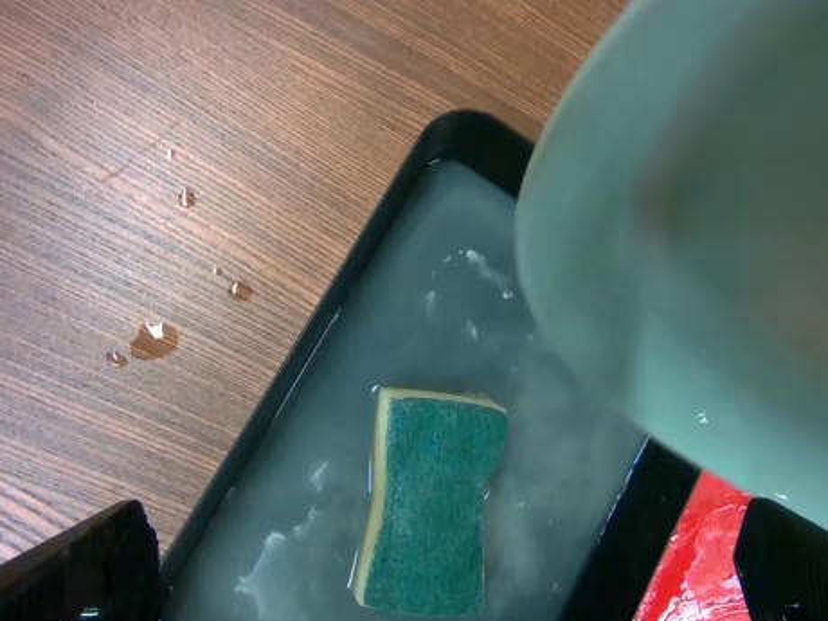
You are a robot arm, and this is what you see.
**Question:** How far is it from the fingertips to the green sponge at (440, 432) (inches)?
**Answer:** 6.1 inches

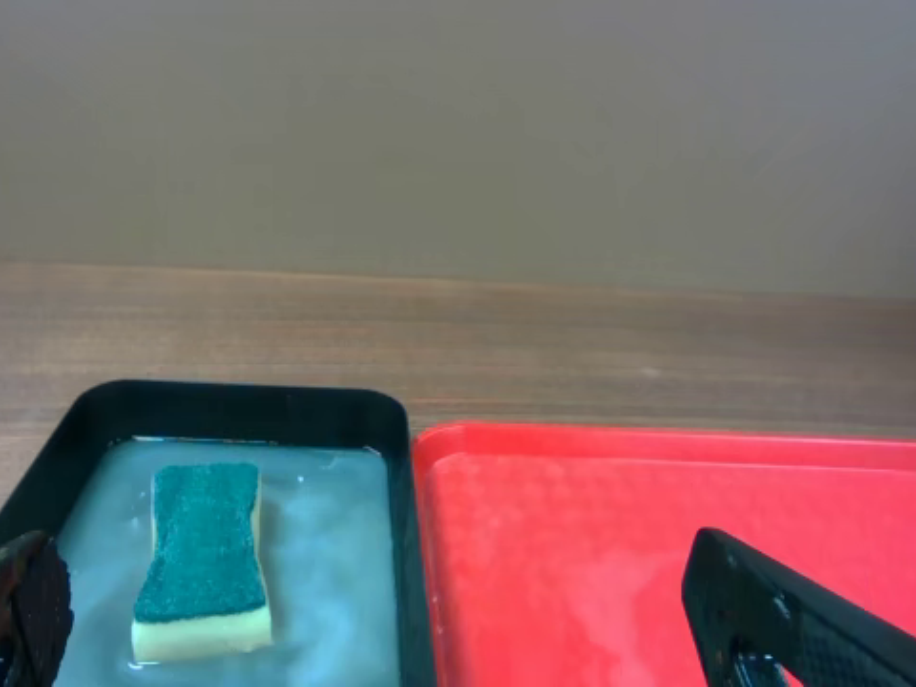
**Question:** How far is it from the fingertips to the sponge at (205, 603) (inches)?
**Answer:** 7.3 inches

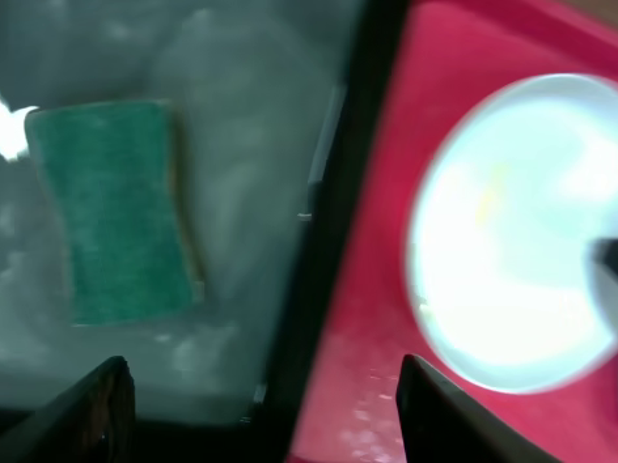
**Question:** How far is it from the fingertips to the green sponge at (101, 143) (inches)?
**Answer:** 4.6 inches

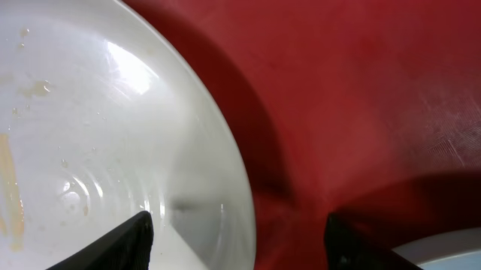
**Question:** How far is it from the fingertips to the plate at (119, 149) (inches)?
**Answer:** 2.3 inches

